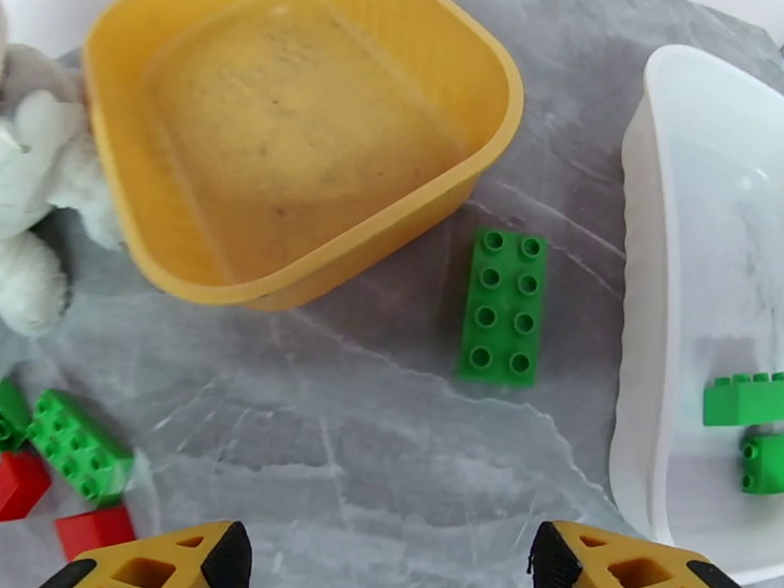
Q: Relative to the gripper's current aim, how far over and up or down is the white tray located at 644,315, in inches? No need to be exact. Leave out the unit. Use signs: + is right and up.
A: +4, +0
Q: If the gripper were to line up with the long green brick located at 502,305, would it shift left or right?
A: right
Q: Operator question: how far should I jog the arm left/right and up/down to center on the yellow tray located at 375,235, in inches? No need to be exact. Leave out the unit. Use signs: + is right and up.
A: +0, +2
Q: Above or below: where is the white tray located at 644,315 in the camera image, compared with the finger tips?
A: above
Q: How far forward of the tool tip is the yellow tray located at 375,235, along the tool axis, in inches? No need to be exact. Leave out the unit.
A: 3
